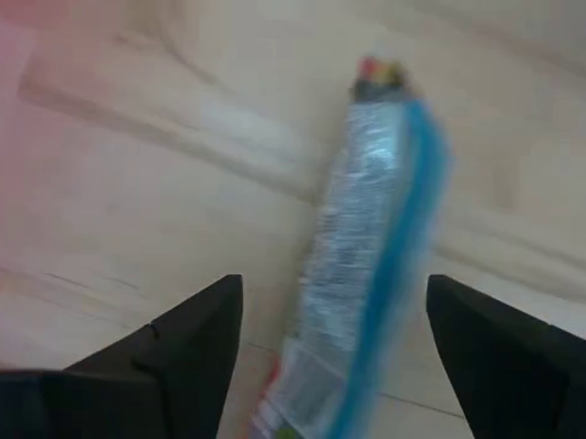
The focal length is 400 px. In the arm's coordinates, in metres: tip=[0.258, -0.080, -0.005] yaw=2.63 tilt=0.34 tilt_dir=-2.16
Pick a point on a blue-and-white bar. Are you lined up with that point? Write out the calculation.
Blue-and-white bar: at (364, 255)
Spot straight below the gripper: (336, 289)
Offset right in the image ≈ 0.007 m
Offset up in the image ≈ 0.010 m
Image right, in the arm's axes = (cos(yaw), sin(yaw)) = (cos(2.63), sin(2.63)) = (-0.872, 0.490)
Image up, in the arm's axes = (-sin(yaw), cos(yaw)) = (-0.490, -0.872)
Move = offset right × image right + offset up × image up = 0.007 × (-0.872, 0.490) + 0.010 × (-0.490, -0.872) = (-0.011, -0.005) m
New position = tip + move = (0.258, -0.080) + (-0.011, -0.005) = (0.247, -0.085) m
Distance to move = √((-0.011)² + (-0.005)²) = 0.012 m
Lined up (within 0.02 m)? 0.012 < 0.02, so yes
